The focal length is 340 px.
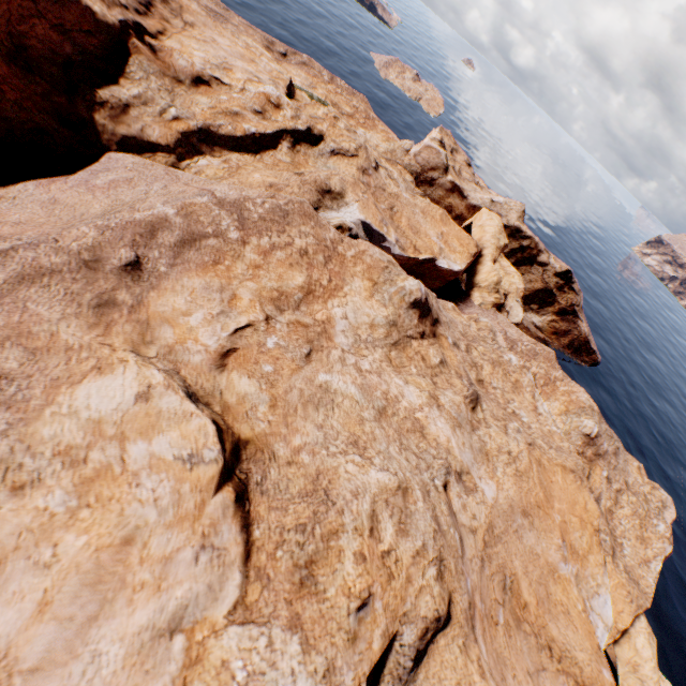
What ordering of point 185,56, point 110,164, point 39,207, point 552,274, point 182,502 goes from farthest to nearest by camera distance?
point 552,274
point 185,56
point 110,164
point 39,207
point 182,502

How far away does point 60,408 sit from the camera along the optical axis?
11984 mm

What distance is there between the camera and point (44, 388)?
12.1 meters

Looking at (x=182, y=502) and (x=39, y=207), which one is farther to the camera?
(x=39, y=207)

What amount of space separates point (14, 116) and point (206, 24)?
27.4 metres

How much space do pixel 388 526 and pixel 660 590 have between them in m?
50.5

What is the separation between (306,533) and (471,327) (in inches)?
1088

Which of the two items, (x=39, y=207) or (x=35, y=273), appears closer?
(x=35, y=273)

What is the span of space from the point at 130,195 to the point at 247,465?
1778 centimetres

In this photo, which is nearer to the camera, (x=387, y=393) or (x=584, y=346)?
(x=387, y=393)

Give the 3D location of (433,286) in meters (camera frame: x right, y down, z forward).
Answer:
(11.55, -7.18, 43.75)

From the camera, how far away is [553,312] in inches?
2461

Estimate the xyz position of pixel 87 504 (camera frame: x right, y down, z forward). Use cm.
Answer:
(-828, 522, 1111)

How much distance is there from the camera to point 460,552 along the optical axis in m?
16.7

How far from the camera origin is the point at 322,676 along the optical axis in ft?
37.0

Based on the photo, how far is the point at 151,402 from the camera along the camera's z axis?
13727 mm

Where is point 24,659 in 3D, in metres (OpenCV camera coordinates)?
(-8.35, 8.29, 8.98)

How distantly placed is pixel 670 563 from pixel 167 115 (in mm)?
76459

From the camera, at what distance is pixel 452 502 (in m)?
18.5

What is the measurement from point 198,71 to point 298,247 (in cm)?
2248

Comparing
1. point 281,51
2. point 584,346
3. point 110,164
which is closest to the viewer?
point 110,164

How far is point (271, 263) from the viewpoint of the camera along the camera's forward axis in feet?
72.5

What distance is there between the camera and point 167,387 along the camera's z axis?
1465 centimetres
